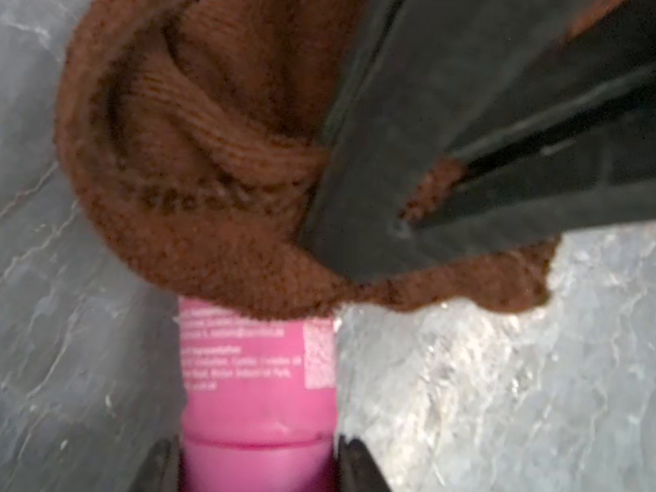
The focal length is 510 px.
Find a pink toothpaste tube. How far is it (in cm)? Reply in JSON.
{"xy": [257, 474], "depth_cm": 8.2}
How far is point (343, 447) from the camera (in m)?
0.088
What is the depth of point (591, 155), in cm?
7.0
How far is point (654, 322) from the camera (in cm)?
12.4
